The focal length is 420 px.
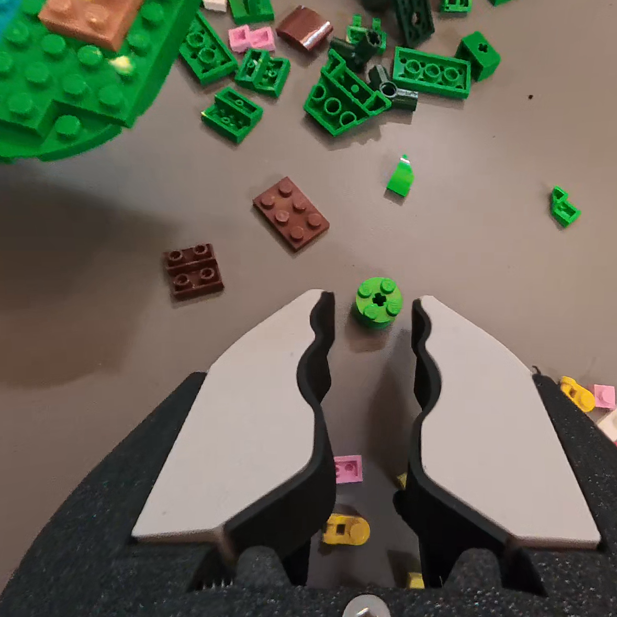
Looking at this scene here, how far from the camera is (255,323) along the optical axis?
149mm

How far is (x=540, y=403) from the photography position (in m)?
0.078

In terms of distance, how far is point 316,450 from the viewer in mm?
74

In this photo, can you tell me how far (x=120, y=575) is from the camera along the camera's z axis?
0.060 m

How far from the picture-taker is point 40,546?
0.066 meters

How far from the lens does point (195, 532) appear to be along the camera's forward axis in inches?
2.51

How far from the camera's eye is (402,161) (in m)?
0.159

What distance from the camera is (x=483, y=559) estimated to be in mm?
53
